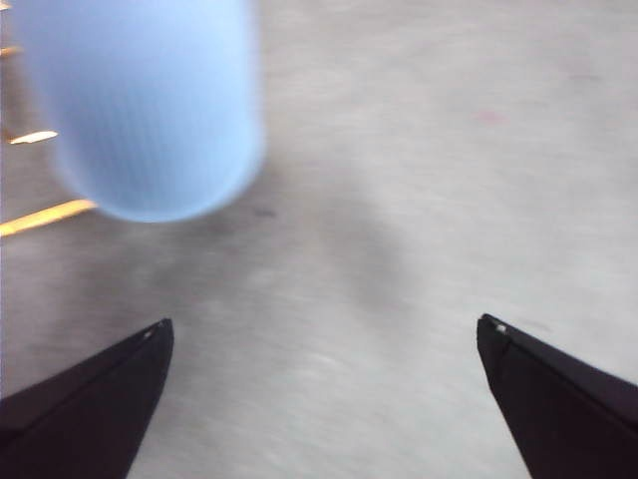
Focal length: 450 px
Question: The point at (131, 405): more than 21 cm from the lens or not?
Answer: Nope.

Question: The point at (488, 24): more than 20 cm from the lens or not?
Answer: Yep.

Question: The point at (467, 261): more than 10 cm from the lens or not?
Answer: Yep.

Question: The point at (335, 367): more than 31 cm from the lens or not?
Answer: Nope.

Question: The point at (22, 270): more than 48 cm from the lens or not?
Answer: Nope.

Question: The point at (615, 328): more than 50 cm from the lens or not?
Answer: Nope.

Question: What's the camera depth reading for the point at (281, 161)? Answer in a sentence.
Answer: Measured from the camera, the point at (281, 161) is 26.3 cm away.

